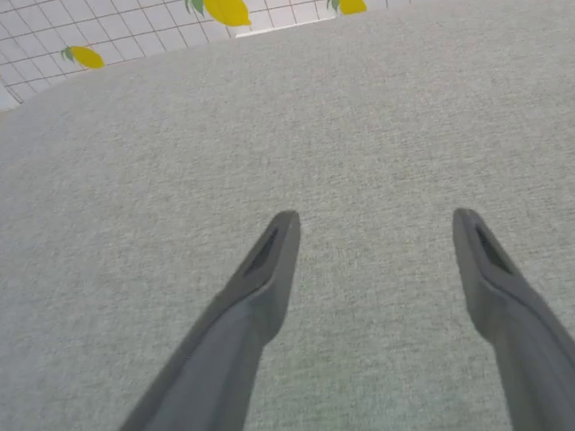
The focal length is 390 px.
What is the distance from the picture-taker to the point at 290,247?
0.100 m

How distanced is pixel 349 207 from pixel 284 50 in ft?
0.607

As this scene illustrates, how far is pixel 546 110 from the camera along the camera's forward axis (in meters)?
0.183

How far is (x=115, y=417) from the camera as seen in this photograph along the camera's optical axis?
6.47 inches

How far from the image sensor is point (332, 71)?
0.265 meters

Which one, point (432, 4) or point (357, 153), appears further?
point (432, 4)

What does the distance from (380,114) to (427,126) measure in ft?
0.098

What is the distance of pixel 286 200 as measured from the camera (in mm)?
199

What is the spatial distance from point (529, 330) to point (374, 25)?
0.299 meters

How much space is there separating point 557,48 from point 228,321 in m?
0.258

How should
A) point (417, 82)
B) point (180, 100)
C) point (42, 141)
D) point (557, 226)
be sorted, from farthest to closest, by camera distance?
point (42, 141) > point (180, 100) > point (417, 82) > point (557, 226)

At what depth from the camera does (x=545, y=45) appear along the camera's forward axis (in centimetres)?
21.8

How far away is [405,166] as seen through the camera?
0.188 meters

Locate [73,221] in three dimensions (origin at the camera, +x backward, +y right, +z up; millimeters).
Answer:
(-244, -120, -3)

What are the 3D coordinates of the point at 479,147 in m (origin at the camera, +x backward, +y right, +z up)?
(-0.181, 0.096, 0.034)

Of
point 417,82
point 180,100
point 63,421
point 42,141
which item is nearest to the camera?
point 63,421

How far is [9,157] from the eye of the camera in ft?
1.078

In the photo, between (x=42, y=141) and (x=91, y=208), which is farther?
(x=42, y=141)

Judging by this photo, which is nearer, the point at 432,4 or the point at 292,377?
the point at 292,377

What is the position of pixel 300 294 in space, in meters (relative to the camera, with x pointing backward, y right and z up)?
(-0.167, 0.006, -0.033)

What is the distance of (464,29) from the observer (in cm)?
26.0

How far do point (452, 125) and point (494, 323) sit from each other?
0.148 meters

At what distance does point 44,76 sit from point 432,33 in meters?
1.003
